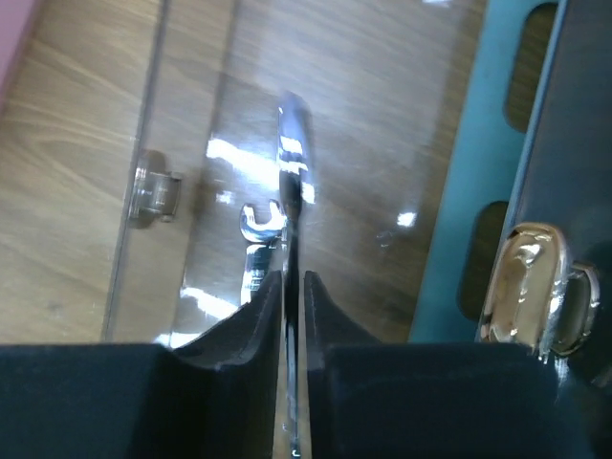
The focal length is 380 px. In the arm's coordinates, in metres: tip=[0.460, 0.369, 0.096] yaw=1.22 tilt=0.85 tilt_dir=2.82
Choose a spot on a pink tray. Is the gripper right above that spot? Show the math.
Pink tray: pixel (20, 26)
Spot straight below the gripper: (302, 262)
Error right in the picture ≈ -0.153 m
Error up in the picture ≈ 0.133 m
Picture right, in the arm's axes = (cos(yaw), sin(yaw)) = (cos(1.22), sin(1.22)) = (0.344, 0.939)
Picture up, in the arm's axes = (-sin(yaw), cos(yaw)) = (-0.939, 0.344)
Move = error right × picture right + error up × picture up = -0.153 × (0.344, 0.939) + 0.133 × (-0.939, 0.344) = (-0.178, -0.098) m
New position = tip + move = (0.460, 0.369) + (-0.178, -0.098) = (0.282, 0.271) m
Distance to move = √((-0.178)² + (-0.098)²) = 0.203 m
Lined up (within 0.02 m)? 0.203 ≥ 0.02, so no
